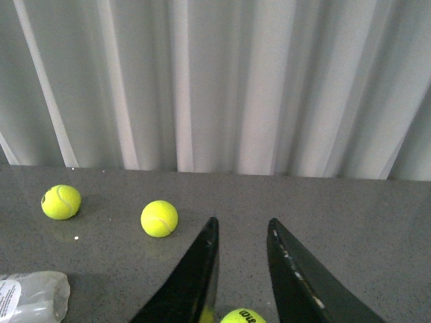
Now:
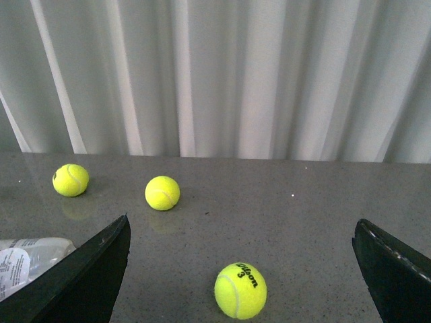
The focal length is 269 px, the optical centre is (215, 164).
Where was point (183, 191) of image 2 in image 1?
[181, 213]
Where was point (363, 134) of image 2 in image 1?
[368, 151]
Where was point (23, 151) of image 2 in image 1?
[10, 163]
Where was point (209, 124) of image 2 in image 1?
[208, 138]
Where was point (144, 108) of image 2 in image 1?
[140, 122]
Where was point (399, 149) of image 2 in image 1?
[403, 165]
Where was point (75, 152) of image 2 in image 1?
[67, 165]
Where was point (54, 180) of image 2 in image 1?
[43, 203]
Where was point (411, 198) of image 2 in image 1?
[418, 222]
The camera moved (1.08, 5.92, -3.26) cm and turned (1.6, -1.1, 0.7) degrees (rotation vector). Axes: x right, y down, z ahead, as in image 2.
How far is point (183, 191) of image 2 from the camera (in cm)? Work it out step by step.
In image 1: (181, 213)
Lens distortion: small
Corrected for the turn = (181, 213) rotated by (-1.6, 1.1, -0.7) degrees = (187, 221)
Disparity in y = 221 - 191 = 30 px
Pixels from centre = 221 - 164 = 57 px
Depth = (focal length * move down - pixels from centre * move ahead) / disparity = (269 * 5.92 - 57 * (-3.26)) / 30 = (1592.48 - (-185.82)) / 30 = 1778.3 / 30 = 59.3 cm
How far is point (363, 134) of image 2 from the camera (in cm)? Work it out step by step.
In image 1: (368, 151)
Lens distortion: small
Corrected for the turn = (368, 151) rotated by (-1.6, 1.1, -0.7) degrees = (375, 156)
Disparity in y = 156 - 134 = 22 px
Pixels from centre = 156 - 164 = -8 px
Depth = (focal length * move down - pixels from centre * move ahead) / disparity = (269 * 5.92 - (-8) * (-3.26)) / 22 = (1592.48 - 26.08) / 22 = 1566.4 / 22 = 71.2 cm
